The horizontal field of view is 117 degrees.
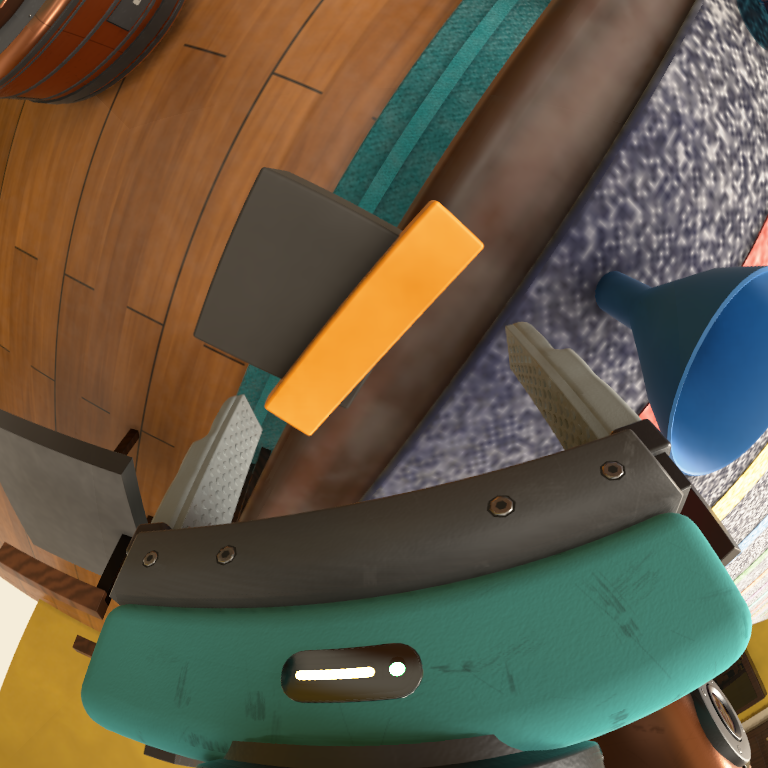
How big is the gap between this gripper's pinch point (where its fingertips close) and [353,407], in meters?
0.105

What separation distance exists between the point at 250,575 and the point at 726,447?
8.13 inches

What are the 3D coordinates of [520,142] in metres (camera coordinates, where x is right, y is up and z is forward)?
(0.077, 0.136, 0.173)

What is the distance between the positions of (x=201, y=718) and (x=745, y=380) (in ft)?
0.786

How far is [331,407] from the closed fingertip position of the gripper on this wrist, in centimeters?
4.4

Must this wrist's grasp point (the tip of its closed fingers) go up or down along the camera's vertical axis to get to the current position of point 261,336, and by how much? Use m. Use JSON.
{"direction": "up", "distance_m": 0.021}

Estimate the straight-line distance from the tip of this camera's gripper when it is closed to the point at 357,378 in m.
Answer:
0.029

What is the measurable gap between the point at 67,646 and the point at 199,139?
13.502 feet

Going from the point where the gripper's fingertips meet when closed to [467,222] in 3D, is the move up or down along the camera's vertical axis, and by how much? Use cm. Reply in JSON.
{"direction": "up", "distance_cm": 9.0}

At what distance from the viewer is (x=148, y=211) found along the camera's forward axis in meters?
0.805

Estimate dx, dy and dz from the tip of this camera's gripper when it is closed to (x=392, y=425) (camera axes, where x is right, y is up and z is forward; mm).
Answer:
(9, -30, 111)

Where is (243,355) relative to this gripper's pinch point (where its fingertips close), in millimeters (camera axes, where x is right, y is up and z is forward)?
(-66, 13, 25)

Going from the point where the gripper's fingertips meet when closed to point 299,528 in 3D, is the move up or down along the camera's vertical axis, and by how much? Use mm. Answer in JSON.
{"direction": "down", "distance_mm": 28}

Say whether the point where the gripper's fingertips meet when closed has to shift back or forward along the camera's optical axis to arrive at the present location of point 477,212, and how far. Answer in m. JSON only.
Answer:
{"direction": "forward", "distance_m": 0.041}

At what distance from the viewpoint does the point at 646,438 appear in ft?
0.233

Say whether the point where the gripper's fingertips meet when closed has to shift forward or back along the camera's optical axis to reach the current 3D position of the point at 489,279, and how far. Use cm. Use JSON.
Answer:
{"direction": "forward", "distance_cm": 6.2}

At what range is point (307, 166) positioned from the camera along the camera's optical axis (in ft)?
2.600

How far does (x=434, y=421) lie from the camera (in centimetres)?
24.9

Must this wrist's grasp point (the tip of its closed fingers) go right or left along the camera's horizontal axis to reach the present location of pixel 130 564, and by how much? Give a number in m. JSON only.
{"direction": "left", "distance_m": 0.052}

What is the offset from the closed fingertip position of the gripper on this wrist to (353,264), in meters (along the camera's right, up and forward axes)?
(-0.010, 0.051, 0.006)
